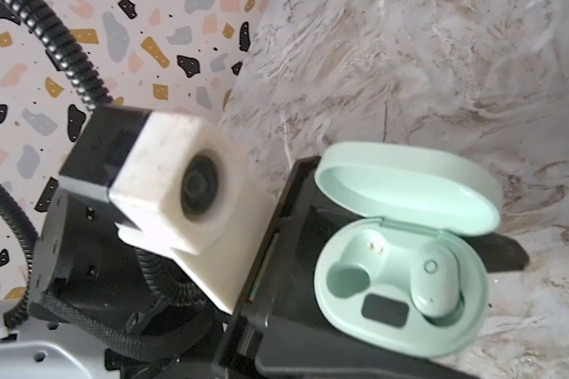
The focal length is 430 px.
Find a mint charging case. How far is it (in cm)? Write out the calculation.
Location: (424, 196)
Opposite edges: (386, 348), (414, 147)
Apparent size = sqrt((414 - 386)^2 + (348 - 147)^2) = 203 px
Real size: about 5.9 cm
Distance from the camera = focal length * real size / apparent size = 430 * 5.9 / 203 = 12.5 cm
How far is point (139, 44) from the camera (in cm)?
67.1
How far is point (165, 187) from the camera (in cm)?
11.8
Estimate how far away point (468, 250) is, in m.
0.14
